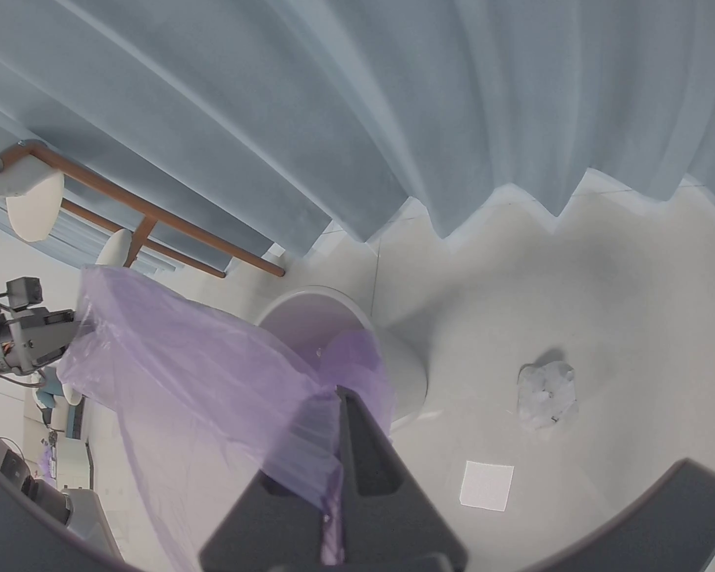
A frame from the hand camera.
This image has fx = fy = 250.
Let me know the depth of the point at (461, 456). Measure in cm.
~35.9 centimetres.

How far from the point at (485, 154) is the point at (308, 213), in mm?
~400 millimetres.

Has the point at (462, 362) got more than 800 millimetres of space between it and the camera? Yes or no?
No.

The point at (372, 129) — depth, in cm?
~37.2 centimetres.

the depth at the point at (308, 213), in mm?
~586 millimetres.

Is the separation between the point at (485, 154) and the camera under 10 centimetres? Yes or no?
No.

